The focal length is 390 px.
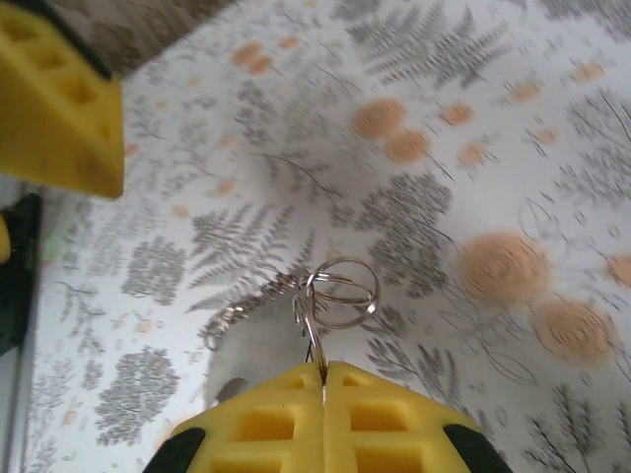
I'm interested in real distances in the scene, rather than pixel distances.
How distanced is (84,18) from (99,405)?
52.2cm

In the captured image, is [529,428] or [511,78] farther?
[511,78]

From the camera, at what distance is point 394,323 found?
0.653 ft

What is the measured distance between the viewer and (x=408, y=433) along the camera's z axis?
0.06m

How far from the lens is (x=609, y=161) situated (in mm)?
200

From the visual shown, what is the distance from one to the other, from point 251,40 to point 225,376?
37.2cm

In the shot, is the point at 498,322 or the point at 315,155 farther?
the point at 315,155

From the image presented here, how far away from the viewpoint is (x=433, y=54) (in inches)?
11.78

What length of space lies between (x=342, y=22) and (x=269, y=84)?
9.7 centimetres

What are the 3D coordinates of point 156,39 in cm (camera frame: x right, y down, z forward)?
(-24.3, -29.4, 57.1)

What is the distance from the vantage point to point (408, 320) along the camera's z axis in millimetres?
197

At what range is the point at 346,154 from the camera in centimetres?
27.8

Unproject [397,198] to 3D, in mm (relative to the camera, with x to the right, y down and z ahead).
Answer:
(49, -23, 240)

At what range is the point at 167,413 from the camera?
224 mm

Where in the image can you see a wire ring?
(341, 291)

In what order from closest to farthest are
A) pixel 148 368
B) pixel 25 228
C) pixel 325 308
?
1. pixel 325 308
2. pixel 148 368
3. pixel 25 228

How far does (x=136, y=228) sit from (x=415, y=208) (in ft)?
0.78

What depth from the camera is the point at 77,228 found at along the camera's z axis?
1.215 feet
